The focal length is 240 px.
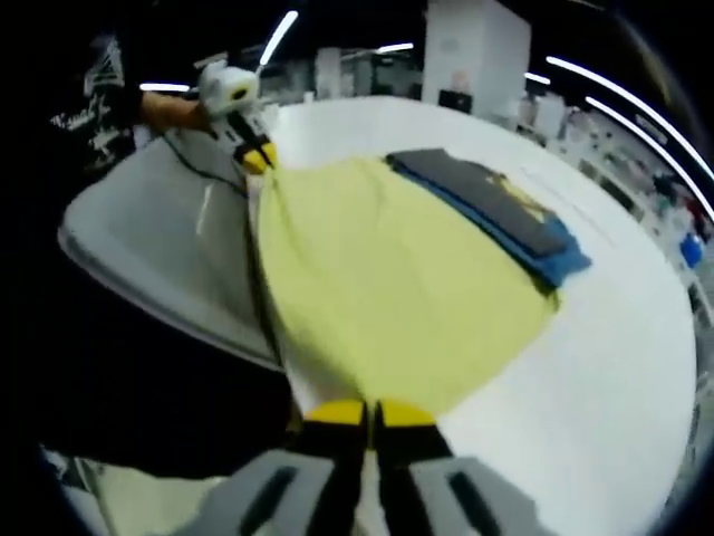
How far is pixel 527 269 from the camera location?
0.666ft

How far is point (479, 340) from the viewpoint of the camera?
0.154 metres

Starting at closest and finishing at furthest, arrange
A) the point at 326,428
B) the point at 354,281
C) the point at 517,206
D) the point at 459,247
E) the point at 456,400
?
the point at 326,428
the point at 456,400
the point at 354,281
the point at 459,247
the point at 517,206

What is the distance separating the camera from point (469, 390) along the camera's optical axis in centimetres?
13.3

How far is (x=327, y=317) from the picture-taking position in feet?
0.523

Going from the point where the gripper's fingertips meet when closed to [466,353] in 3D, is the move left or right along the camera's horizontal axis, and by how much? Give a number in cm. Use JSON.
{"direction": "right", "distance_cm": 5.8}

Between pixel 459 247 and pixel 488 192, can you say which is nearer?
pixel 459 247

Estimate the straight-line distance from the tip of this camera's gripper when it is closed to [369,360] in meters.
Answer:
0.019

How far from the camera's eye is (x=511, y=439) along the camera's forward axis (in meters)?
0.111

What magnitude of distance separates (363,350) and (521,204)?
32.2cm

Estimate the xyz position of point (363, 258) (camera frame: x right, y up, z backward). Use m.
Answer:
(-0.002, 0.026, -0.203)

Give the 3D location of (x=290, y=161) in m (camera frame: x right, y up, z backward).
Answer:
(-0.143, 0.242, -0.385)

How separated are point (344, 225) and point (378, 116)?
65.3cm

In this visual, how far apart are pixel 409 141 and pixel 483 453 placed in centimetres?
54.3

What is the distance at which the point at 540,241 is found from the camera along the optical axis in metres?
0.229

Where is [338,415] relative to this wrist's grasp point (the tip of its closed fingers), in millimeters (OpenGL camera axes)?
(-23, 2, 40)

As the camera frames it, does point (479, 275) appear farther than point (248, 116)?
No

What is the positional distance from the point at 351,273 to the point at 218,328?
0.365ft

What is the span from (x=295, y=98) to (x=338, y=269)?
14.142 feet

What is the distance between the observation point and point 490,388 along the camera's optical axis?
136mm

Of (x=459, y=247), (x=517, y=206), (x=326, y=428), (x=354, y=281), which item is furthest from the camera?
(x=517, y=206)

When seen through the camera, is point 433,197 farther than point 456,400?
Yes

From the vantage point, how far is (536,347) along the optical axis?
15.0 cm

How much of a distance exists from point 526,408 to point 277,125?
0.968 m

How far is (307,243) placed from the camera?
0.213 metres

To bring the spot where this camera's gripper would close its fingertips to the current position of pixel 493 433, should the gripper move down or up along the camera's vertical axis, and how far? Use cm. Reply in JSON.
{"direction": "down", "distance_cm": 3.9}

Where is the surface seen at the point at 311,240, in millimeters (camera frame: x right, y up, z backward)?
(-52, 46, -218)
